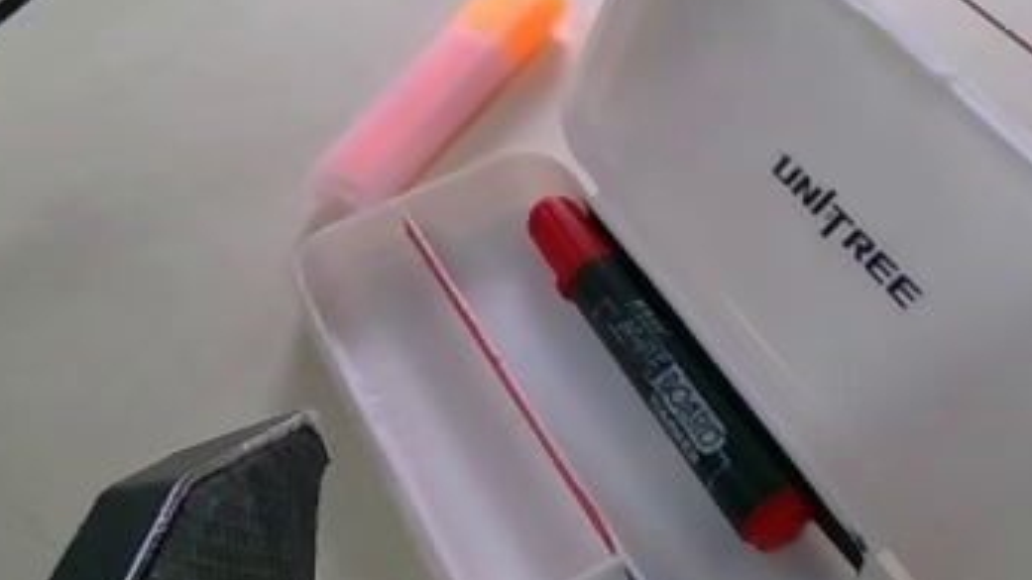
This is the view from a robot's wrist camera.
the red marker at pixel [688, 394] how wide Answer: 1.9 cm
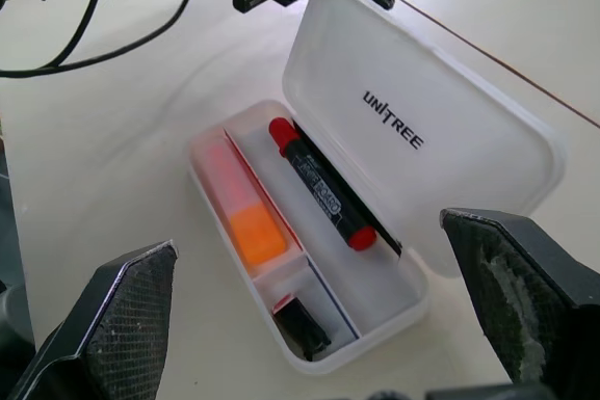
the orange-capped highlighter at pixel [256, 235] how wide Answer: 2.6 cm
